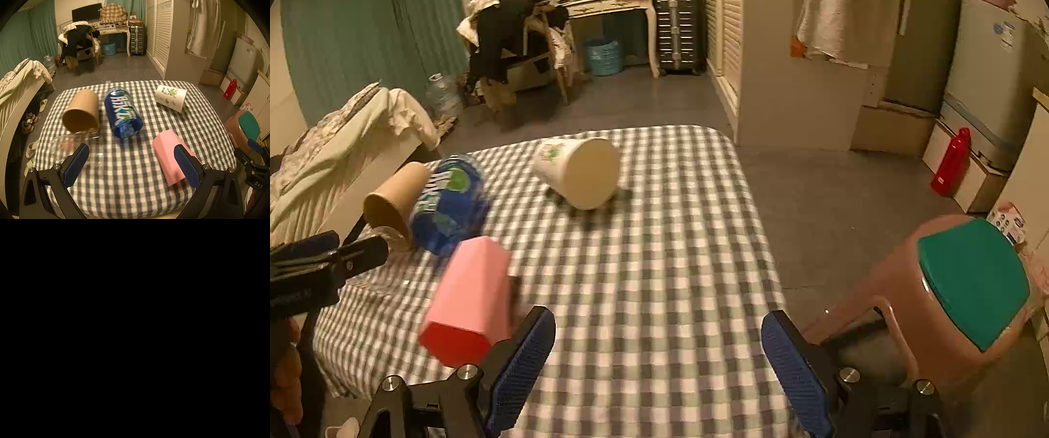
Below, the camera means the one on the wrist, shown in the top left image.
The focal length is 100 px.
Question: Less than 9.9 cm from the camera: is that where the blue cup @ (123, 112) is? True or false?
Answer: false

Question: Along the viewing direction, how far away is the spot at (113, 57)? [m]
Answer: 2.046 m

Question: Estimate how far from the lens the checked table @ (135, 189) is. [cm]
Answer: 16.0 cm

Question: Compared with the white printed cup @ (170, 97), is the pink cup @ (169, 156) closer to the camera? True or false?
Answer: true

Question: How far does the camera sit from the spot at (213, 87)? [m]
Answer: 1.334 m

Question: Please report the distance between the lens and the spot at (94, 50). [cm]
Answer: 145.1 cm

